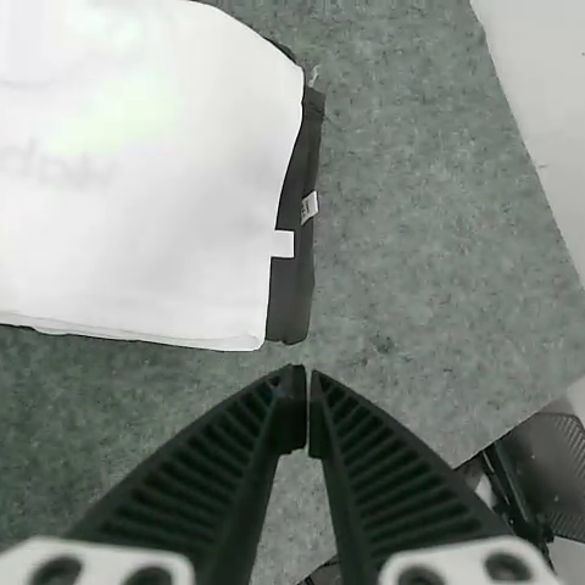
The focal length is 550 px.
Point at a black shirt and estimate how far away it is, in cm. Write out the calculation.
Location: (293, 262)
Edge pixels: (286, 344), (307, 86)
Span in pixels = √((307 − 286)² + (344 − 86)²) = 259 px
Physical span ≈ 14.2 cm
Distance from the camera = focal length × physical span ÷ span in pixels = 550 × 14.2 ÷ 259 = 30.2 cm
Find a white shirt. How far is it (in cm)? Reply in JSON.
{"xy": [123, 171], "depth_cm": 25.9}
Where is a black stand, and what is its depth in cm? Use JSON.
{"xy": [564, 486], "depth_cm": 86.1}
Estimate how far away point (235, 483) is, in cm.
9.3
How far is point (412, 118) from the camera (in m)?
0.41
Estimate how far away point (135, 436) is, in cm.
30.3
